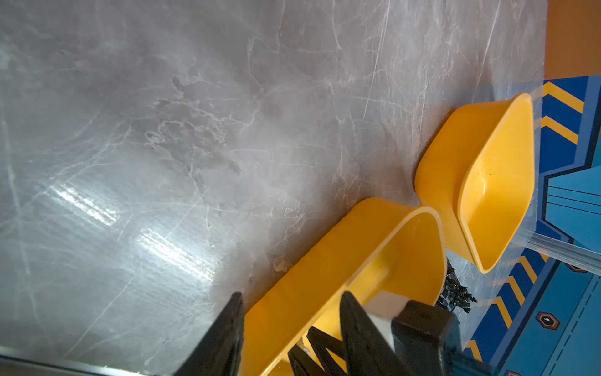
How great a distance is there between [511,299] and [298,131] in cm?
97.6

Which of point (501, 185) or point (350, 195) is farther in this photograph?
point (501, 185)

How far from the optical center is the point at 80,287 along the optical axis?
0.457 ft

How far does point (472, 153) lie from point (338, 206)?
0.508 ft

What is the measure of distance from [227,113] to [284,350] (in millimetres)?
165

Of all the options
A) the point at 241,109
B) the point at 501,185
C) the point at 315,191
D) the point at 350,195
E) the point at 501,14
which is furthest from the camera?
the point at 501,185

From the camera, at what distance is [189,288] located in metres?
0.175

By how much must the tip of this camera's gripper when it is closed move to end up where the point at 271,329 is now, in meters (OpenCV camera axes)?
(-0.016, 0.059, 0.076)

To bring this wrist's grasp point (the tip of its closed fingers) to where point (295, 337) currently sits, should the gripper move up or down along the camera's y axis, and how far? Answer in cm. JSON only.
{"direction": "down", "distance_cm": 5.4}

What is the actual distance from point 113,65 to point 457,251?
1.474ft

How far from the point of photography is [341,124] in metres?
0.207

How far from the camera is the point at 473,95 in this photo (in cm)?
31.0

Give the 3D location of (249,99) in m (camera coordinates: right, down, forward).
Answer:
(-0.033, -0.060, 0.161)

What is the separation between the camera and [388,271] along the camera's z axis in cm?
30.4

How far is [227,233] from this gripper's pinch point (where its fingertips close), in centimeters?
10.2

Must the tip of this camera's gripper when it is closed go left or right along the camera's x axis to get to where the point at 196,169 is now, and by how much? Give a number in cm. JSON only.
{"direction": "left", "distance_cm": 7.0}

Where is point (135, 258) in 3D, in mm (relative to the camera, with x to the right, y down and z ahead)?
(-113, 50, 151)

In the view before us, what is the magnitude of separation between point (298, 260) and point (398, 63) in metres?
0.223

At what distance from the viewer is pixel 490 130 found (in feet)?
0.740

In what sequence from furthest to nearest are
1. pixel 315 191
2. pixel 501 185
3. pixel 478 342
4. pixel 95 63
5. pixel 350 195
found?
pixel 478 342 → pixel 501 185 → pixel 350 195 → pixel 315 191 → pixel 95 63

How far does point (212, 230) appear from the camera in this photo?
17.2 centimetres

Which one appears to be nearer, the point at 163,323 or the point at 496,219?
the point at 163,323

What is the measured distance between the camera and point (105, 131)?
12.6 cm

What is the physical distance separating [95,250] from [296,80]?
0.183 m

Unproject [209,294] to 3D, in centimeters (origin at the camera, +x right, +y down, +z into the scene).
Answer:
(-7.4, 9.0, 18.5)

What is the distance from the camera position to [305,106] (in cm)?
18.4

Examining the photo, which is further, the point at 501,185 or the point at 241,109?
the point at 501,185
